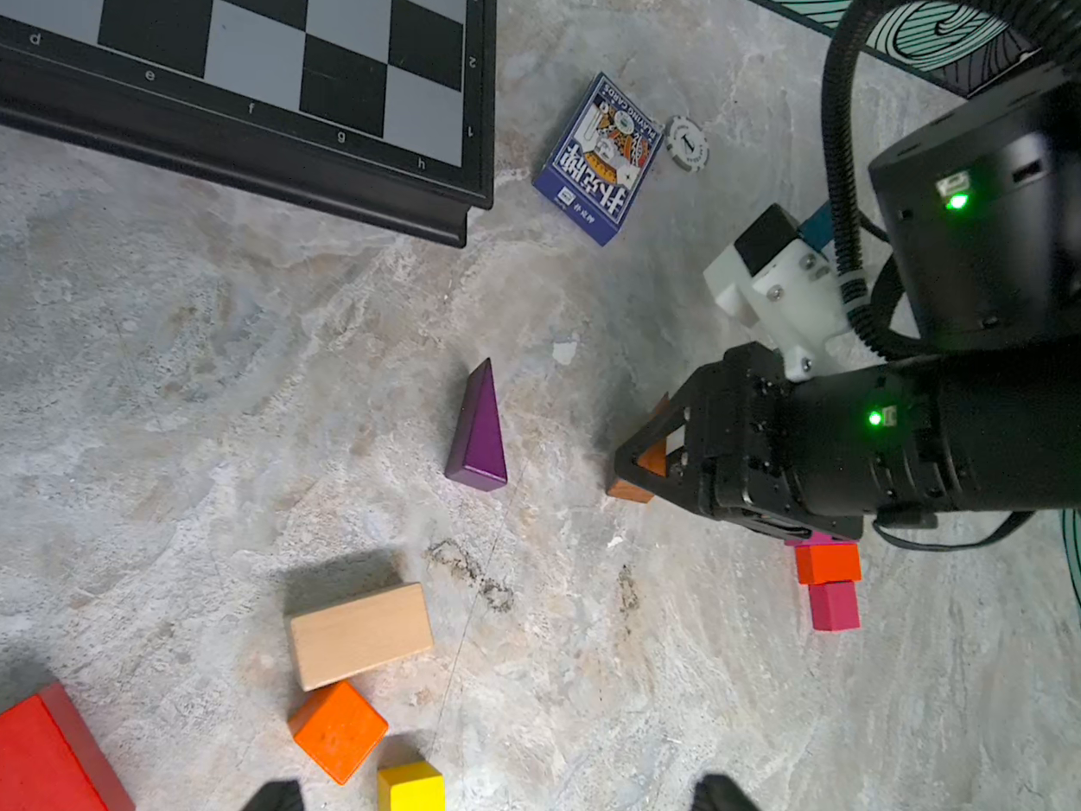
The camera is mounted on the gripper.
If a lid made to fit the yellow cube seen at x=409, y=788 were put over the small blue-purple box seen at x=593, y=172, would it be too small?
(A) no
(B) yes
(B) yes
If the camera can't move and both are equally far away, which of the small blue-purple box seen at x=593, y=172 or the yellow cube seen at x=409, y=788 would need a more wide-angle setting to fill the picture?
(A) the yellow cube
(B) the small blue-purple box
(B) the small blue-purple box
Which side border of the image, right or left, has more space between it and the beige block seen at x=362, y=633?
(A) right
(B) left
(A) right
